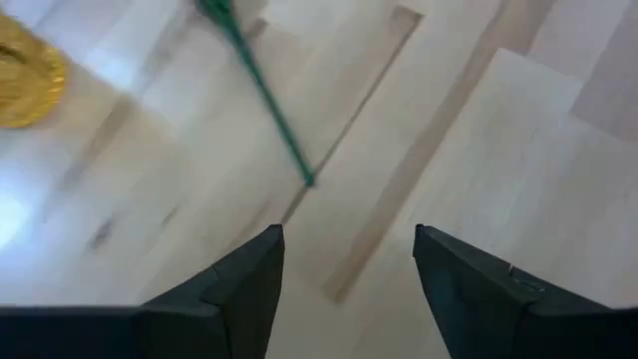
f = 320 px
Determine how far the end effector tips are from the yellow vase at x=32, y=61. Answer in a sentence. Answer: The yellow vase at x=32, y=61 is 21.5 centimeters away.
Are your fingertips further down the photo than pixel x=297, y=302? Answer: No.
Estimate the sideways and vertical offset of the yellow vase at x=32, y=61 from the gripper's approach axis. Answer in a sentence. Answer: It's 18.0 centimeters to the left and 5.8 centimeters up.
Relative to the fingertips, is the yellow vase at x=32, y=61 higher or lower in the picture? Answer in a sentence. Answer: In the picture, the yellow vase at x=32, y=61 appears higher than the fingertips.
